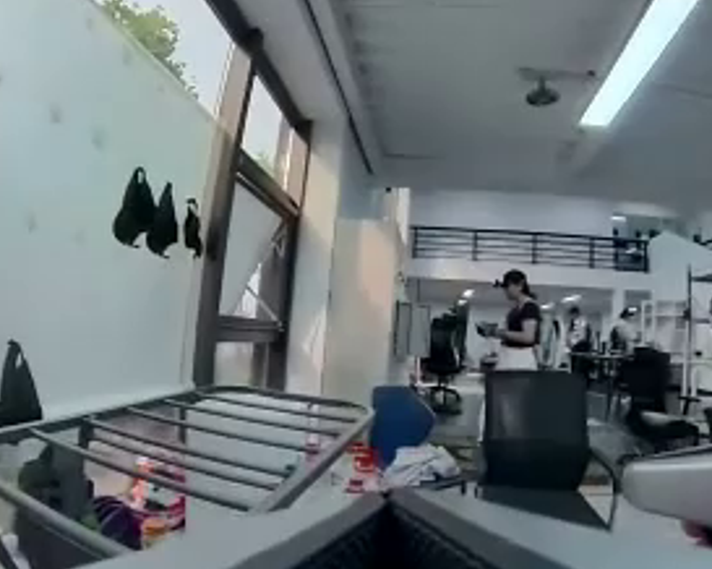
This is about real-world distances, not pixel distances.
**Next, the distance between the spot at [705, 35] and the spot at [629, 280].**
319.7 centimetres.

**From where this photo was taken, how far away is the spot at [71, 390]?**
103.9 centimetres.

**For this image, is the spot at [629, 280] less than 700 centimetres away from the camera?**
Yep.

